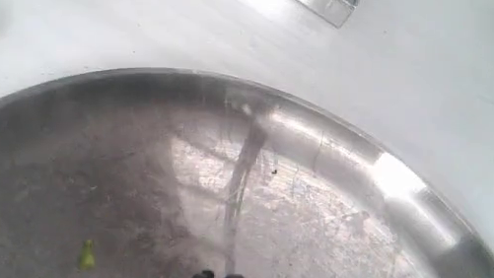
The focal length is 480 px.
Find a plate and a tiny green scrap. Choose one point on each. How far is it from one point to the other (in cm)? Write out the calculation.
Plate: at (188, 173), depth ≈ 19.5 cm
Tiny green scrap: at (86, 259), depth ≈ 16.0 cm
Difference in the image plane ≈ 4.3 cm
Depth difference = 19.5 - 16.0 = 3.5 cm
Distance = √(difference in the image plane² + depth difference²) = √(4.3² + 3.5²) = 5.5 cm
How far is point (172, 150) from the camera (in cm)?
19.7
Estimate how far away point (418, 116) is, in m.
0.293
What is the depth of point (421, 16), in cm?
37.8
